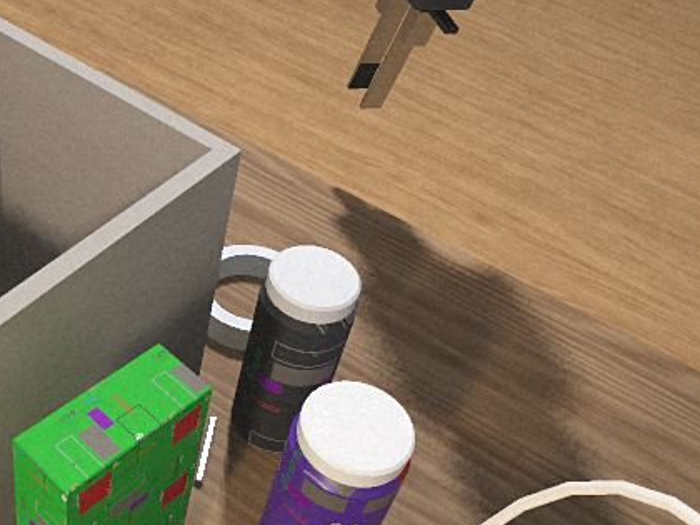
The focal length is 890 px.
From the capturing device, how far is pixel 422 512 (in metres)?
0.625

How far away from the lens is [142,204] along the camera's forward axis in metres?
0.458

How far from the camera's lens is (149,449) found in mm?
406

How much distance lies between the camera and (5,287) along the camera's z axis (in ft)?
2.221

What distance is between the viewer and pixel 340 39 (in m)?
2.430

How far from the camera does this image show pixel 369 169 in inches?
79.57

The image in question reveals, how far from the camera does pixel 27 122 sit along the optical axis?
57.9 cm

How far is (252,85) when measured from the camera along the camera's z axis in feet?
7.108

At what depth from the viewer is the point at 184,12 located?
7.727ft

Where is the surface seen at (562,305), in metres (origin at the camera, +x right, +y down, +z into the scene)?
(0.187, 0.040, 0.827)
